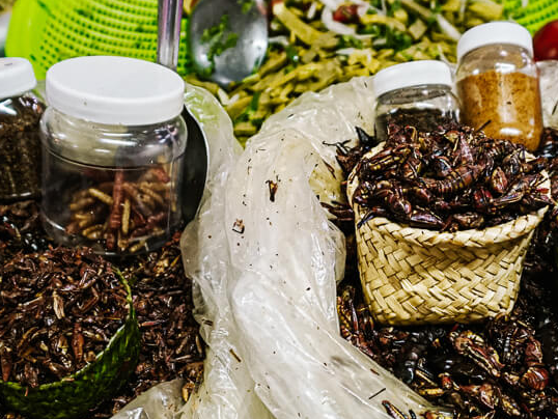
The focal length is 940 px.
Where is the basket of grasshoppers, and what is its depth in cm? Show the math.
Pixel: (443, 222)
Opposite edges: (416, 322), (468, 128)
Size in pixels = sqrt((468 - 416)^2 + (322 - 128)^2) = 201 px
Actual size: about 11.3 cm
Depth = focal length * actual size / size in pixels = 940 * 11.3 / 201 = 52.8 cm
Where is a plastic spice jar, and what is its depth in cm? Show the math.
Pixel: (113, 154)
Opposite edges: (113, 58), (113, 254)
Size in pixels = 254 - 58 = 196 px
Actual size: about 12.5 cm
Depth = focal length * actual size / size in pixels = 940 * 12.5 / 196 = 59.9 cm
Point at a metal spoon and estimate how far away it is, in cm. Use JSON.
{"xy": [230, 8], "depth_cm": 87.8}
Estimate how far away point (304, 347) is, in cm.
49.9
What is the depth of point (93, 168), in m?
0.596
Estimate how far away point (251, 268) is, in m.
0.527
